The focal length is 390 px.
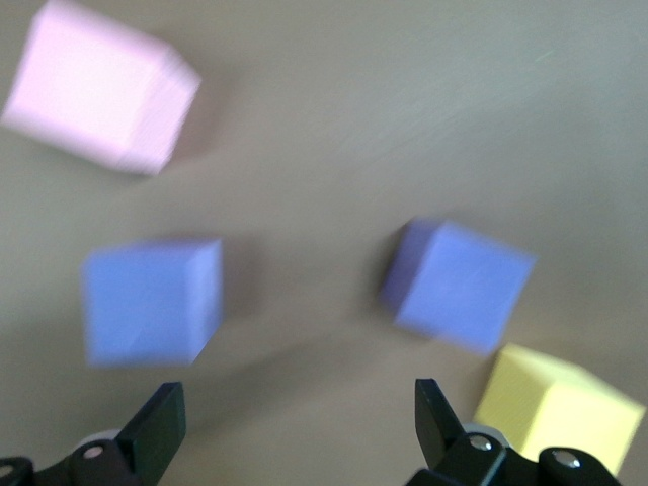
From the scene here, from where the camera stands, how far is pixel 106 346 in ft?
0.729

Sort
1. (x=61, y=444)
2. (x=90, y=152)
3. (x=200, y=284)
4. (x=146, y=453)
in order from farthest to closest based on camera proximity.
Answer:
1. (x=61, y=444)
2. (x=90, y=152)
3. (x=200, y=284)
4. (x=146, y=453)

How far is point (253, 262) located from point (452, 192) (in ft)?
0.486

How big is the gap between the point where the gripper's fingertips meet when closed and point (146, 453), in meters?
0.064

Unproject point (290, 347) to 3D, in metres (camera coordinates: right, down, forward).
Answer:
(-0.026, 0.075, 0.285)

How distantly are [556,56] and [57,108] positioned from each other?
31.0 centimetres

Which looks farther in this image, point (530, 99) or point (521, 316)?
point (521, 316)

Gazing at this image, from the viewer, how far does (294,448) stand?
29.5 cm

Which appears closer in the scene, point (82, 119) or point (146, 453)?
point (146, 453)

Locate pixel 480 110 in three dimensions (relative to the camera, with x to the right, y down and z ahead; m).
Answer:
(0.106, -0.092, 0.269)

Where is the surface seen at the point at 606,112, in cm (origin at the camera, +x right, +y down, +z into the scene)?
(19.7, -9.3, 27.2)

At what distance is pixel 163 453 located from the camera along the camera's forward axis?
0.424ft

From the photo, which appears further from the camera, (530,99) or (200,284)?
(530,99)

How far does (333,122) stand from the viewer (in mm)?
266

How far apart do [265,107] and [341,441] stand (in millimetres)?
250

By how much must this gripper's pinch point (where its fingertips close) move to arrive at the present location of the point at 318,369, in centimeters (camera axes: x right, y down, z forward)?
(0.5, 3.2, 12.4)

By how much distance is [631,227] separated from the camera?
0.932 feet

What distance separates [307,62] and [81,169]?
0.168 m

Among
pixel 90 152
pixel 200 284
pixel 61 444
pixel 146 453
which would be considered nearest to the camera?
pixel 146 453

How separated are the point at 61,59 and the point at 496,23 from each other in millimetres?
264

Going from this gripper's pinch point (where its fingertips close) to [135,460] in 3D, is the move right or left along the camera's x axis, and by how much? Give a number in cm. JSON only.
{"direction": "left", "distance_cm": 4.4}

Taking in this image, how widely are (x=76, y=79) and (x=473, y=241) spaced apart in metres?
0.231

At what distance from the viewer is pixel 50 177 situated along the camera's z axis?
0.261 m

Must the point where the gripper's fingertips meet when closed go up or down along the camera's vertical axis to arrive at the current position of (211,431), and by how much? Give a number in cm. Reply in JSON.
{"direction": "down", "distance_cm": 8.0}

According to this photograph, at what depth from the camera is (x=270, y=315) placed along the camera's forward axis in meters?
0.281

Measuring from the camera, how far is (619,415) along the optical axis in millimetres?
243

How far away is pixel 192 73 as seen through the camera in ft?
0.847
